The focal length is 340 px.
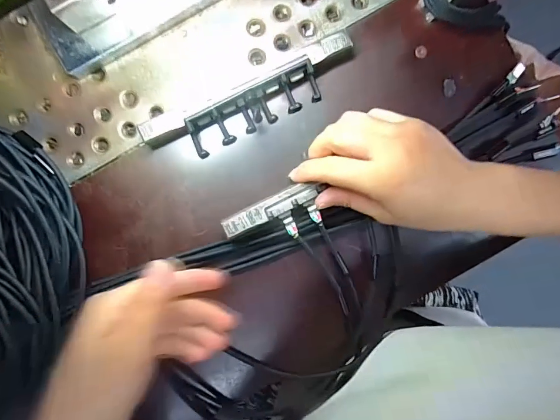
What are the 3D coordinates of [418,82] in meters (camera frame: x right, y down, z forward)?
(0.115, -0.107, 0.289)

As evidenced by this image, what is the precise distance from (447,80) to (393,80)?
4.4 centimetres

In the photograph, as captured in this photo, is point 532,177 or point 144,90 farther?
point 144,90

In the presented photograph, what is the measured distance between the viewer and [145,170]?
281mm

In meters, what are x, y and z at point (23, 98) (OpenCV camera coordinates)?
(-0.208, -0.090, 0.274)

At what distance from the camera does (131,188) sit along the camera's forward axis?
0.282 m

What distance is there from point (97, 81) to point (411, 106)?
25.9 cm

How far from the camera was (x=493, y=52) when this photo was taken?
28.9cm

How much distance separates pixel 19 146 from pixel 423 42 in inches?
12.90

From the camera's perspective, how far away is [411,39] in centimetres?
28.7

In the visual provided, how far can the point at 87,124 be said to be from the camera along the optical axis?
0.915 ft

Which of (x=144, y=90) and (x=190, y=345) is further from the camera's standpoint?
(x=144, y=90)

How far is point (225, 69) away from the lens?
0.924ft

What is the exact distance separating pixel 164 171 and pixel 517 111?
0.294 m

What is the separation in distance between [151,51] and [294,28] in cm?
11.9

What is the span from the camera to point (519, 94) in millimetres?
284

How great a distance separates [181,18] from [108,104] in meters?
0.092

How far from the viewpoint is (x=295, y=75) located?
0.272m

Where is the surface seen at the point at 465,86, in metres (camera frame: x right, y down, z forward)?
(0.153, -0.103, 0.286)

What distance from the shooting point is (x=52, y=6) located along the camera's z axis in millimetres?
229
